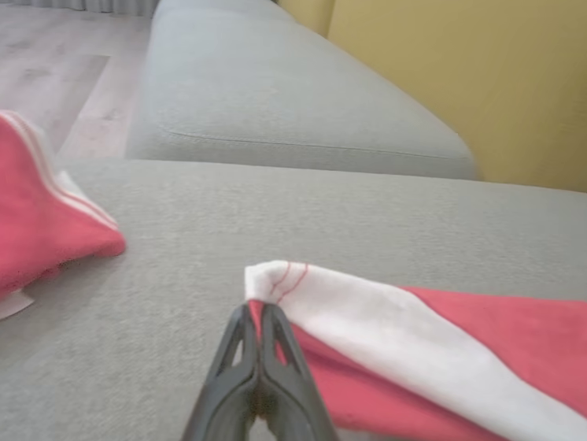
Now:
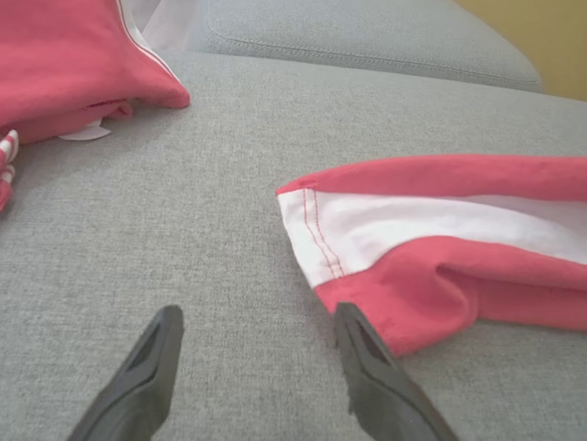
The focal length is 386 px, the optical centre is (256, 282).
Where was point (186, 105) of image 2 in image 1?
[121, 251]
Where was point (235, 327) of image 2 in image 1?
out of view
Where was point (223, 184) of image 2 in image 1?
[164, 367]
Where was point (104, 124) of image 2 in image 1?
[26, 289]
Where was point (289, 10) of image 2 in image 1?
[230, 100]
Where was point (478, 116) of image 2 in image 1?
[424, 232]
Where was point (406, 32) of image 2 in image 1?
[344, 118]
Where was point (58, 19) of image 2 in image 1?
out of view
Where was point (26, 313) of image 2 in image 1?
out of view
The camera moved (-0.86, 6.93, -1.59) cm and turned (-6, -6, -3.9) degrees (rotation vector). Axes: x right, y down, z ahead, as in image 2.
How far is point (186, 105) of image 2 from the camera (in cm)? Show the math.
In image 1: (121, 251)
Lens distortion: small
Corrected for the turn = (121, 251) rotated by (6, 6, 3.9) degrees = (167, 204)
Shift in y = 204 − 105 = 99 px
Pixels from centre = 204 − 282 = -78 px
Depth = (focal length × move down − pixels from centre × move ahead) / shift = (386 × 6.93 − (-78) × (-1.59)) / 99 = (2674.98 − 124.02) / 99 = 2550.96 / 99 = 25.8 cm
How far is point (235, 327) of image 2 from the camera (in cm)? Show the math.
In image 1: out of view, so can't triangulate
Estimated depth ≈ 15.0 cm
